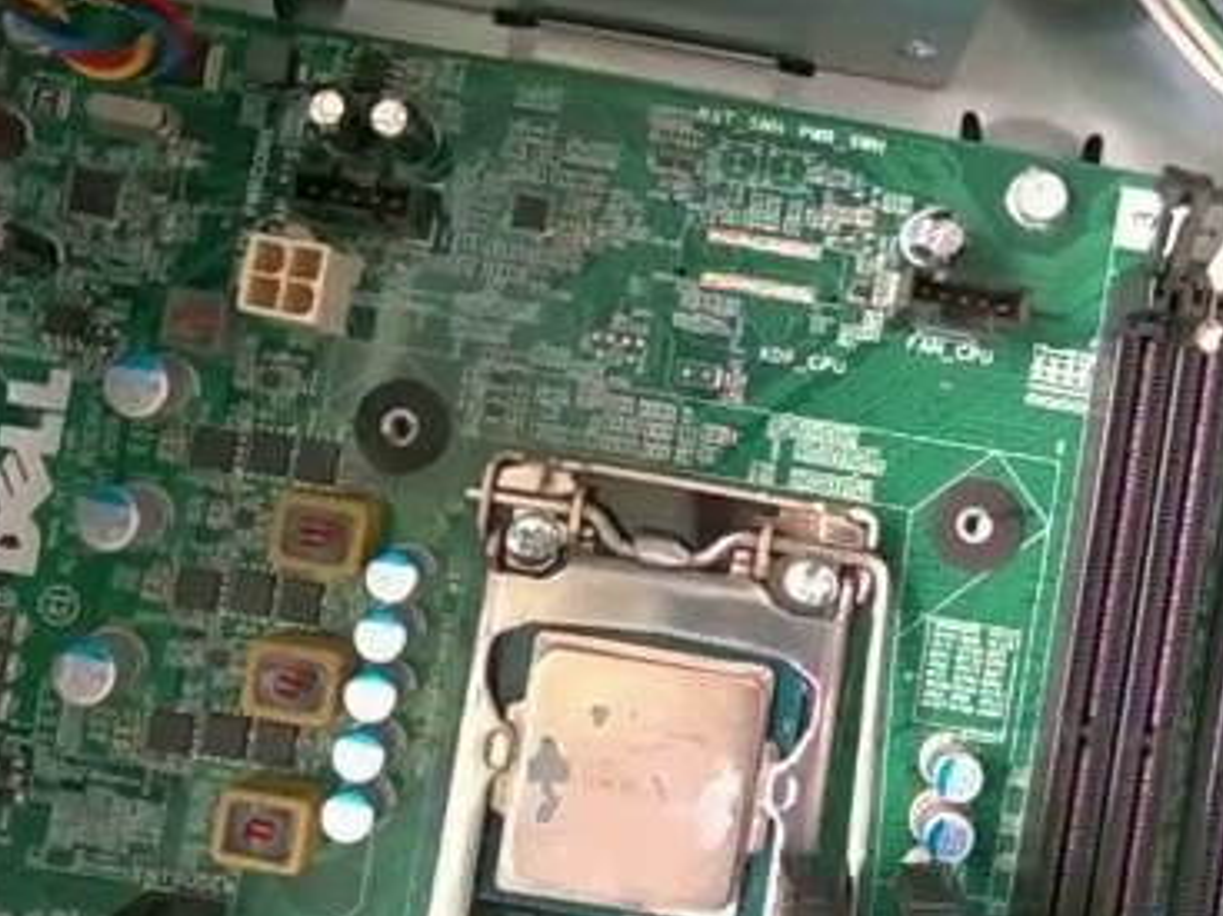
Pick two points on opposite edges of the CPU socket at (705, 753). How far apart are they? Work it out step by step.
Actual span ≈ 5.2 cm
Opposite edges: (459, 724), (870, 774)
Span in pixels = √((870 - 459)² + (774 - 724)²) = 414 px
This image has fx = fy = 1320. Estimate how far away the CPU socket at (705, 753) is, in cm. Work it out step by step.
Depth = focal length × actual span / span in pixels = 1320 × 5.2 / 414 = 16.6 cm
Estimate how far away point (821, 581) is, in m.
0.167
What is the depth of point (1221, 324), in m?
0.164
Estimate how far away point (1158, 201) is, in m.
0.173
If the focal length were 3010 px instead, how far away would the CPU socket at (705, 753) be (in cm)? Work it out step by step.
Depth = focal length × actual span / span in pixels = 3010 × 5.2 / 414 = 37.8 cm
